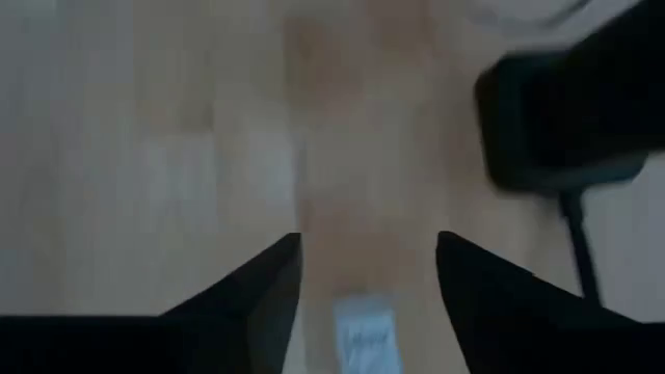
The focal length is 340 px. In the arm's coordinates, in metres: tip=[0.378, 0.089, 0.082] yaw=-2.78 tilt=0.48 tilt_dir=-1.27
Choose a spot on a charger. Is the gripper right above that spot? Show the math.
Charger: at (363, 335)
Spot straight below the gripper: (350, 238)
Error right in the picture ≈ 0.002 m
Error up in the picture ≈ -0.042 m
Picture right, in the arm's axes = (cos(yaw), sin(yaw)) = (cos(-2.78), sin(-2.78)) = (-0.935, -0.354)
Picture up, in the arm's axes = (-sin(yaw), cos(yaw)) = (0.354, -0.935)
Move = error right * picture right + error up * picture up = 0.002 * (-0.935, -0.354) + (-0.042) * (0.354, -0.935) = (-0.017, 0.039) m
New position = tip + move = (0.378, 0.089) + (-0.017, 0.039) = (0.361, 0.128) m
Distance to move = sqrt((-0.017)^2 + 0.039^2) = 0.043 m
Lined up (within 0.02 m)? 0.043 >= 0.02, so no
